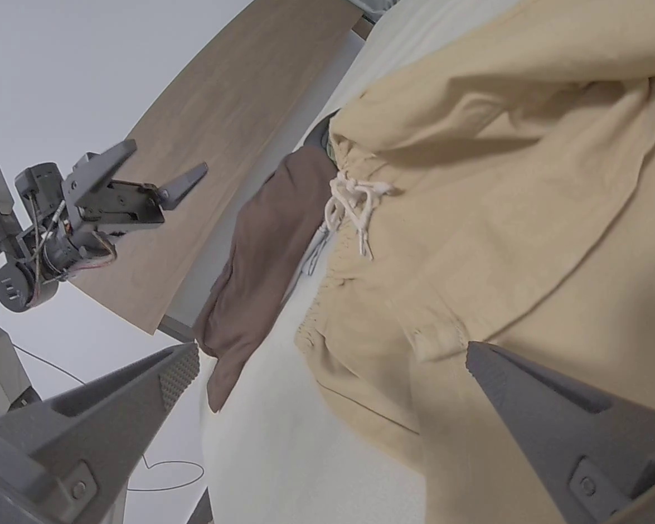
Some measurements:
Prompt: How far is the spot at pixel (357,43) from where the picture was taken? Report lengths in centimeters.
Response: 99.7 cm

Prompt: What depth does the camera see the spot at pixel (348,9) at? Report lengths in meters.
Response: 0.949 m

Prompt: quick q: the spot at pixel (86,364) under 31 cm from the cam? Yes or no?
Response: no

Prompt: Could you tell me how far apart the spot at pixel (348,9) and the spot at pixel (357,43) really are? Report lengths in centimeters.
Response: 17.2 cm

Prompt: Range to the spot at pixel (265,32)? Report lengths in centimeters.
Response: 84.9 cm

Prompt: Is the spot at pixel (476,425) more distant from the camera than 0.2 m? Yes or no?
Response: no

